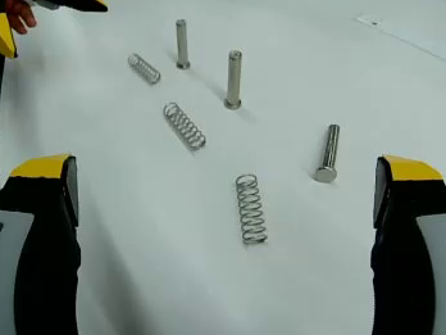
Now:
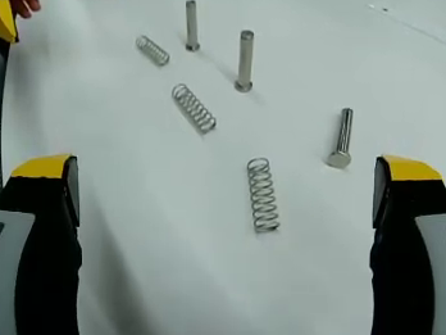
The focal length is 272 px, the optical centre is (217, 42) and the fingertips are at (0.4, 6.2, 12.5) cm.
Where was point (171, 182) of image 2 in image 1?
[163, 197]
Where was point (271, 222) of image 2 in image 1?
[258, 235]
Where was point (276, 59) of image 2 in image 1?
[264, 76]
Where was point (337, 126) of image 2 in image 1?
[324, 142]
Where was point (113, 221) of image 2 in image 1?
[112, 232]
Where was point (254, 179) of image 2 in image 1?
[242, 193]
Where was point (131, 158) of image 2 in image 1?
[125, 173]
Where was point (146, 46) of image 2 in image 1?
[138, 65]
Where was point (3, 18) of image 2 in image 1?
[1, 33]
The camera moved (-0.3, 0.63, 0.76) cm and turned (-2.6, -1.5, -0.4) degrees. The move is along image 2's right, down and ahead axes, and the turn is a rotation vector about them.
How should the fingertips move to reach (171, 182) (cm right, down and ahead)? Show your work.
Match in image 1: (163, 197)
Lens distortion: too large to triangulate
Depth by eye ≈ 16.6 cm
Right of the camera ≈ -3.1 cm
Down from the camera ≈ 9.5 cm
From the fingertips = (right, down, depth) - fingertips = (-3.1, 9.5, 16.6) - (0.4, 6.2, 12.5) = (-3.5, 3.3, 4.1) cm
Between the fingers? no
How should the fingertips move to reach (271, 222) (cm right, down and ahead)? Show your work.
Match in image 1: (258, 235)
Lens distortion: too large to triangulate
Depth by eye ≈ 13.9 cm
Right of the camera ≈ 3.3 cm
Down from the camera ≈ 11.1 cm
From the fingertips = (right, down, depth) - fingertips = (3.3, 11.1, 13.9) - (0.4, 6.2, 12.5) = (2.9, 4.9, 1.4) cm
Between the fingers? no
